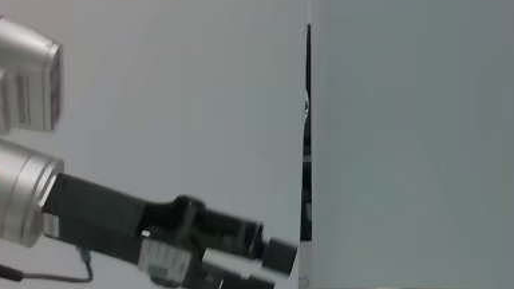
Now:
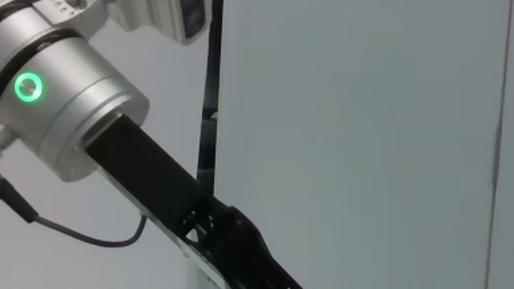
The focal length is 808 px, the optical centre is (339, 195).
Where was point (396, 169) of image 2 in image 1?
[499, 181]
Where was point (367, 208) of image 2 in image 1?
[472, 220]
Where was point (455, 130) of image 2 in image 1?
out of view
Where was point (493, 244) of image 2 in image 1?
out of view
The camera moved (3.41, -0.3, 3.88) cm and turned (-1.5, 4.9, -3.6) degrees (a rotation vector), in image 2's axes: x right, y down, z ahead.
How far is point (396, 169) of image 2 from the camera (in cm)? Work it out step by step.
In image 1: (499, 181)
Lens distortion: small
With the camera's turn undone = (499, 181) rotated by (1.5, -4.9, 3.6) degrees = (430, 168)
Parallax in x = 430 - 396 = 34 px
Pixels from centre = 430 - 339 = 91 px
Depth = (focal length × move right - pixels from centre × move ahead) / parallax = (808 × 3.41 - 91 × 3.88) / 34 = (2755.28 - 353.08) / 34 = 2402.2 / 34 = 70.7 cm
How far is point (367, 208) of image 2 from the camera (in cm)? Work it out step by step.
In image 1: (472, 220)
Lens distortion: small
With the camera's turn undone = (472, 220) rotated by (1.5, -4.9, 3.6) degrees = (401, 205)
Parallax in x = 401 - 367 = 34 px
Pixels from centre = 401 - 339 = 62 px
Depth = (focal length × move right - pixels from centre × move ahead) / parallax = (808 × 3.41 - 62 × 3.88) / 34 = (2755.28 - 240.56) / 34 = 2514.72 / 34 = 74.0 cm
